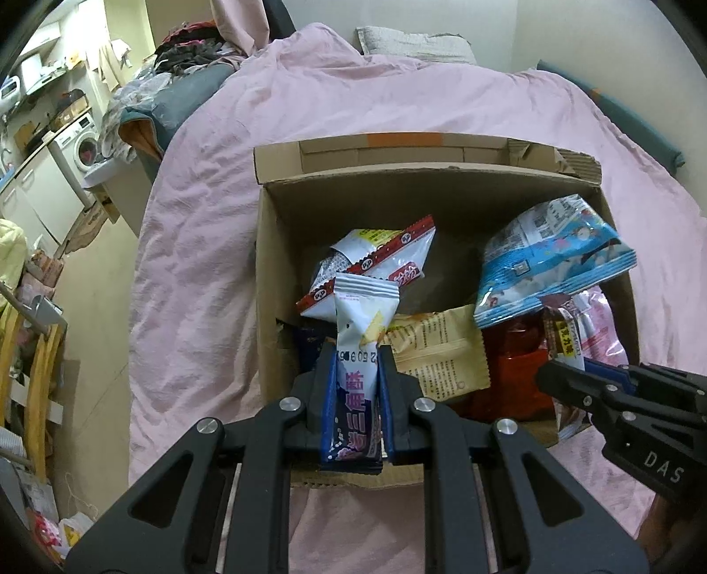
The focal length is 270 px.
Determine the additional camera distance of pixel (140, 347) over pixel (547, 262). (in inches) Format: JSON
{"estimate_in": 3.5}
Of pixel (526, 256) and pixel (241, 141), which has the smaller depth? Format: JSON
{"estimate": "pixel (526, 256)"}
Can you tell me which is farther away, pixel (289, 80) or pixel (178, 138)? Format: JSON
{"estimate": "pixel (289, 80)"}
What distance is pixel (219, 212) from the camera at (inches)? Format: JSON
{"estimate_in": 12.8}
